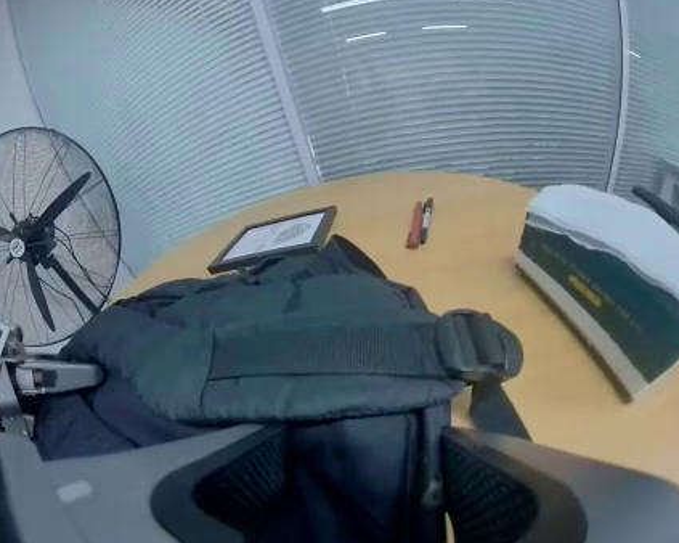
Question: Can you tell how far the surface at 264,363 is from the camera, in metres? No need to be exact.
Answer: 0.11 metres from the camera.

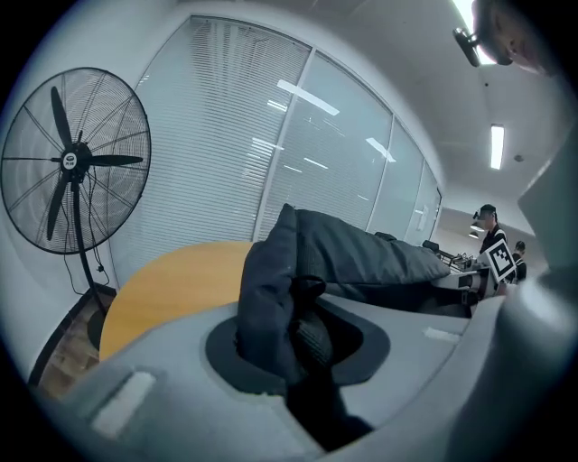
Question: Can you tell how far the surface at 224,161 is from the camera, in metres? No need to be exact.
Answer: 0.71 metres from the camera.

